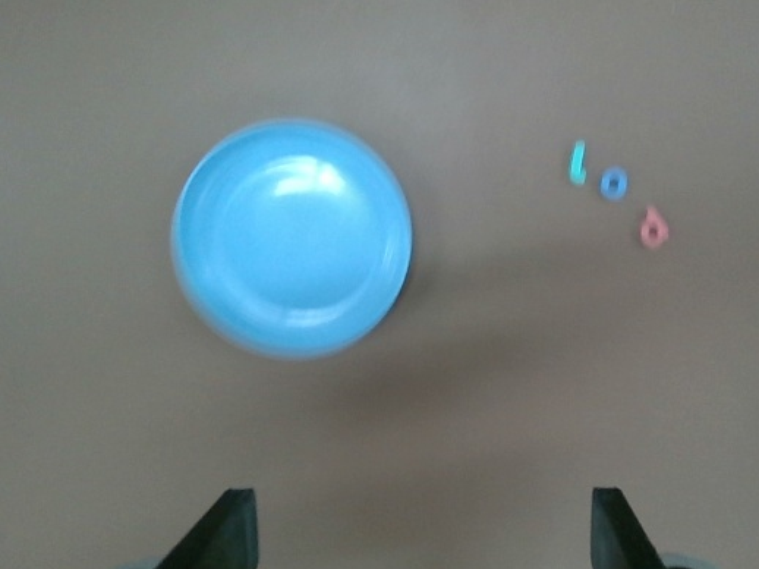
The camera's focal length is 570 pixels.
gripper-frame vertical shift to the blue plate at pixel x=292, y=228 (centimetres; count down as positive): -8.3
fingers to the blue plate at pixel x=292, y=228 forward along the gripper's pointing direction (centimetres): 34.6
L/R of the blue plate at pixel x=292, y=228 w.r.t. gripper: left
